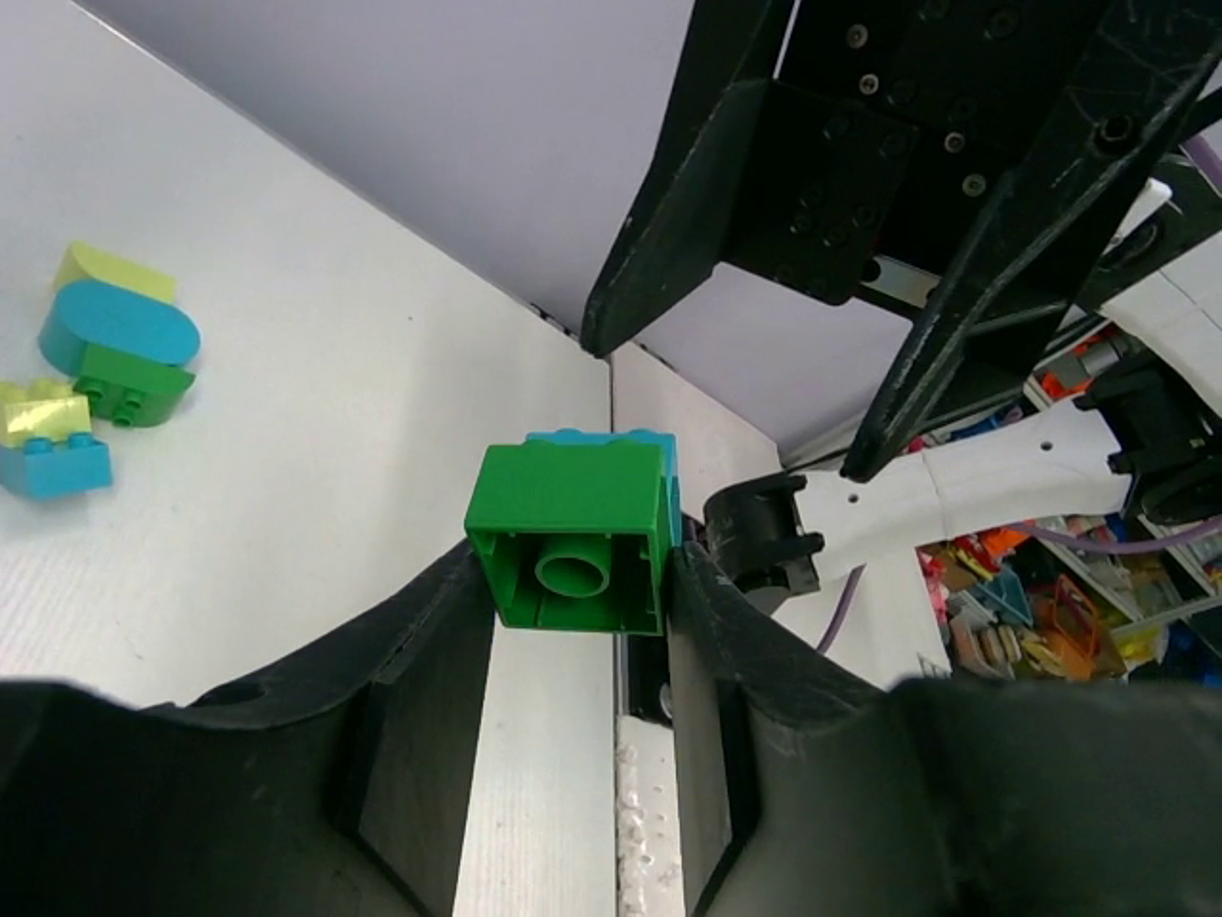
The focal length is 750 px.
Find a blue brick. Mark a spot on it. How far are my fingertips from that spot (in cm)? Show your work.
Where the fingertips would meet: at (576, 555), depth ≈ 14.9 cm
Blue brick: at (44, 469), depth ≈ 30.5 cm
Ahead = object depth - fingertip depth = 30.5 - 14.9 = 15.6 cm
Right of the fingertips ≈ -22.6 cm
Down from the fingertips ≈ -1.8 cm
Total distance = √(ahead² + right² + down²) = √(15.6² + (-22.6)² + (-1.8)²) = 27.5 cm
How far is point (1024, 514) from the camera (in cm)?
45.1
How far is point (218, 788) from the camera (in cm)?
5.0
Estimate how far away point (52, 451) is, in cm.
30.9
